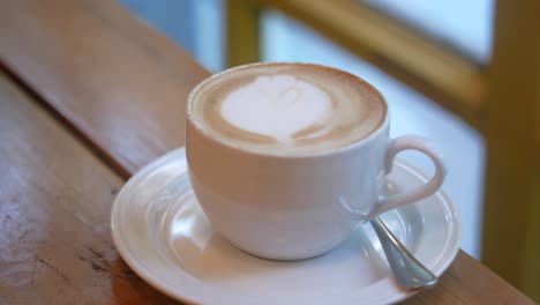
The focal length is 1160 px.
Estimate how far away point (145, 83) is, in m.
0.734
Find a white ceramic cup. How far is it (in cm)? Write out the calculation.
Position in the image: (297, 188)
Edge pixels: (195, 193), (442, 181)
Size in the image = √((442 − 195)² + (193 − 181)²) = 247 px
Real size ≈ 11.3 cm
Depth = focal length × real size ÷ size in the image = 1160 × 11.3 ÷ 247 = 53.1 cm
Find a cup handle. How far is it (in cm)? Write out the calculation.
Position in the image: (421, 190)
Edge pixels: (374, 216), (427, 139)
Size in the image = √((427 − 374)² + (216 − 139)²) = 93 px
Real size ≈ 4.4 cm
Depth = focal length × real size ÷ size in the image = 1160 × 4.4 ÷ 93 = 54.9 cm
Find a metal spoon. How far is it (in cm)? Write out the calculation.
Position in the image: (403, 260)
Edge pixels: (372, 220), (424, 287)
Size in the image = √((424 − 372)² + (287 − 220)²) = 85 px
Real size ≈ 3.8 cm
Depth = focal length × real size ÷ size in the image = 1160 × 3.8 ÷ 85 = 51.9 cm
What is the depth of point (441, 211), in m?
0.572
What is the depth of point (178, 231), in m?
0.577
